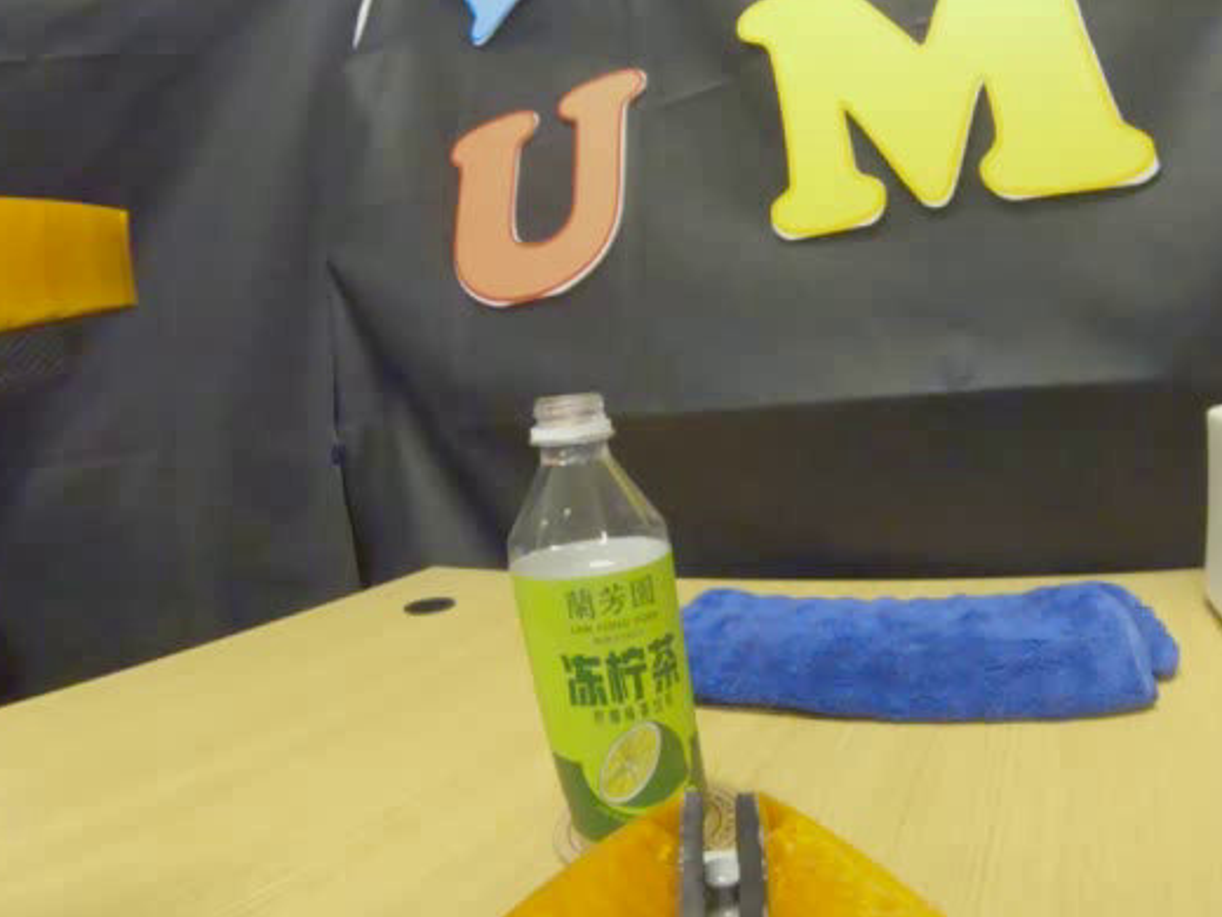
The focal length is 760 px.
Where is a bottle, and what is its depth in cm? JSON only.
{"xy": [591, 534], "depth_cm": 27.4}
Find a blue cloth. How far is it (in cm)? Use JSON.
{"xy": [1061, 652], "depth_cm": 40.9}
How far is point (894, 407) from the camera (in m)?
0.64
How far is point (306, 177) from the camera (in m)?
1.09
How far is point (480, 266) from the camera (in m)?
0.92
